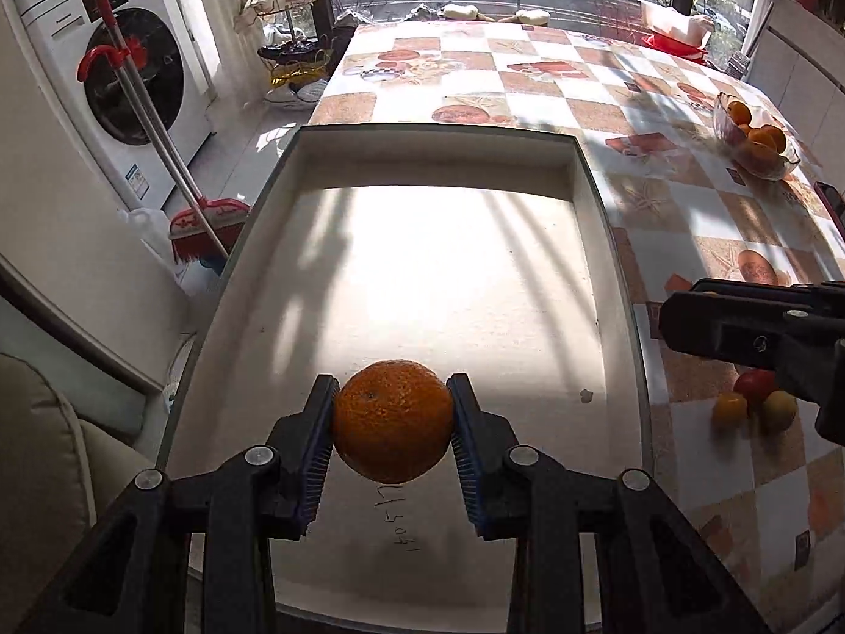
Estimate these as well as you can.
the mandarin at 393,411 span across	3 cm.
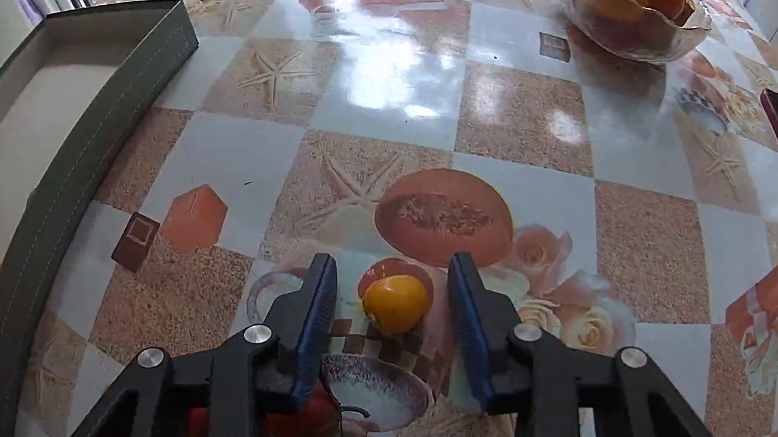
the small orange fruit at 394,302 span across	2 cm.
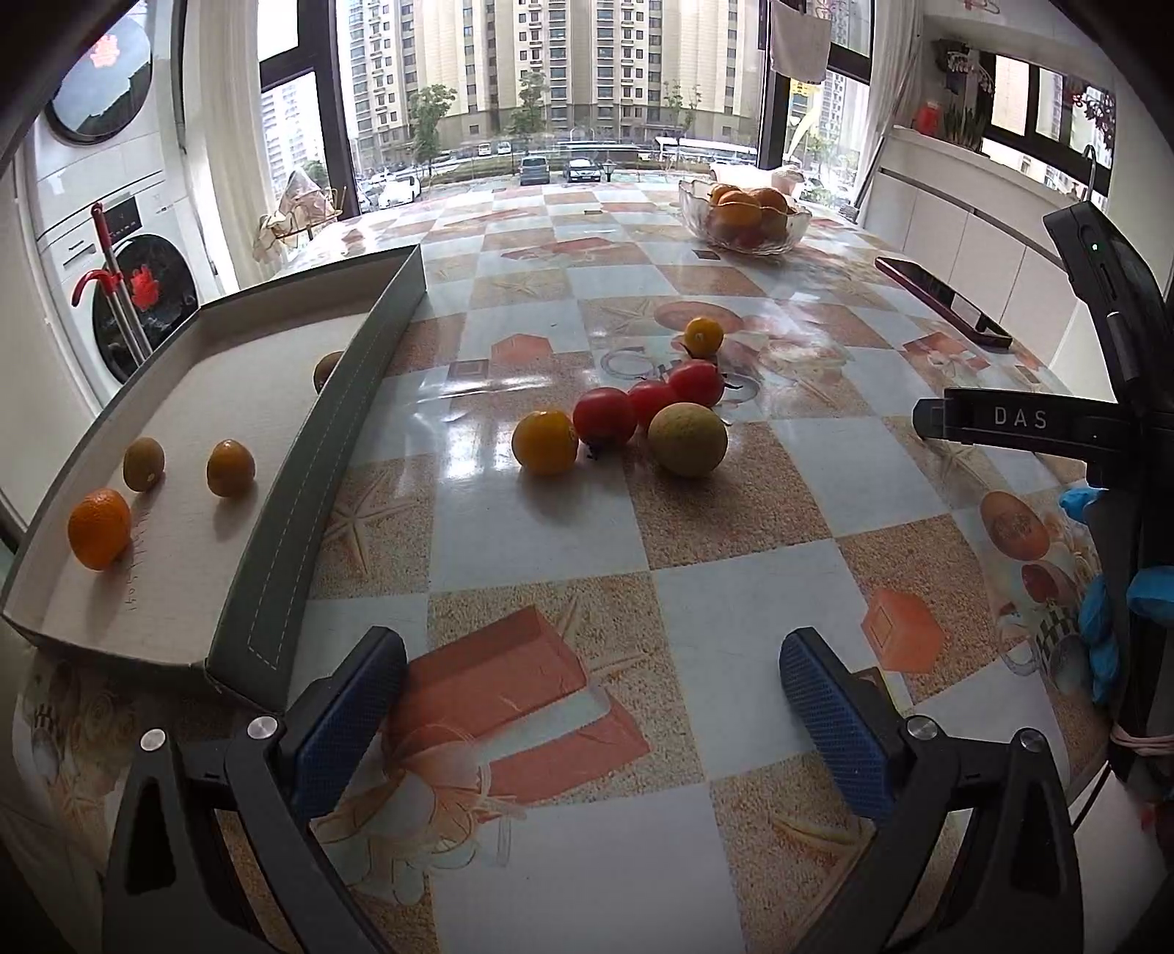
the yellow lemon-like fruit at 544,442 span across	2 cm.
